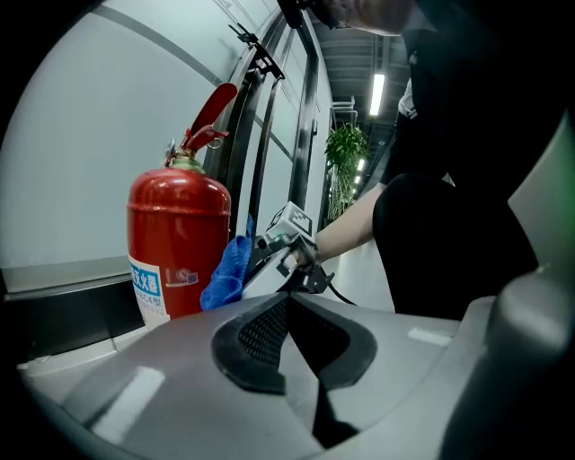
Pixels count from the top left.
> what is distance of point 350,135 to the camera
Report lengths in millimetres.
1530 mm, roughly.
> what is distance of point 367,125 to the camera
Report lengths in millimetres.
3078 mm, roughly.
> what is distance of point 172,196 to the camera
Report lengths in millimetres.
97 mm, roughly.
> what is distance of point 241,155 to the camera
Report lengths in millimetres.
541 mm, roughly.
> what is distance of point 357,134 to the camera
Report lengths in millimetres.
1533 mm, roughly.
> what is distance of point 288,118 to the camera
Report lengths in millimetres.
897 mm, roughly.
